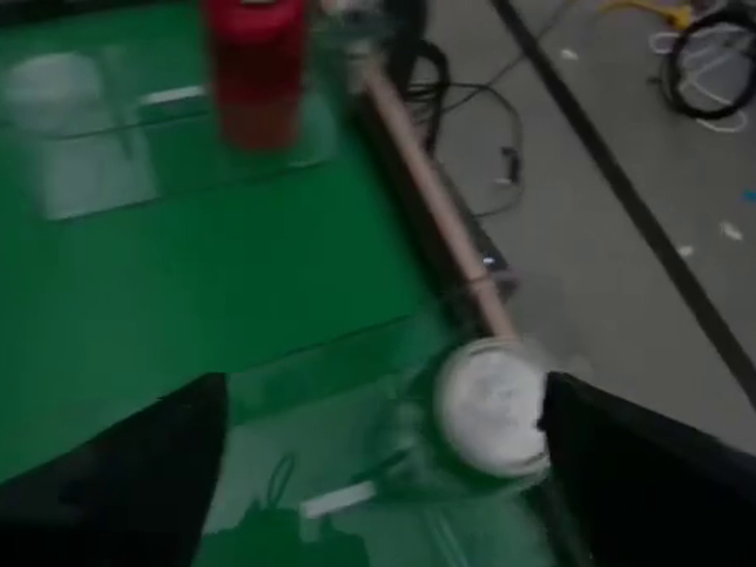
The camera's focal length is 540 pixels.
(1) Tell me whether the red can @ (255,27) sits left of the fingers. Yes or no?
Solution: yes
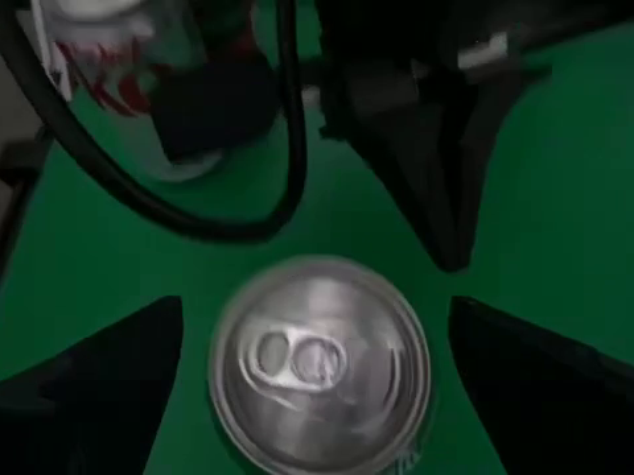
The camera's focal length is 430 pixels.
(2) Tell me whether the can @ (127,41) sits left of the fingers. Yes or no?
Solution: yes
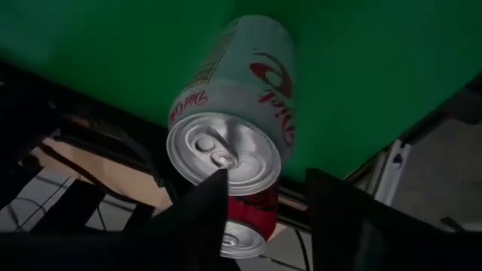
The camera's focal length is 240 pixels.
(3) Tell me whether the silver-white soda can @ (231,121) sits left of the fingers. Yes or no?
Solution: yes
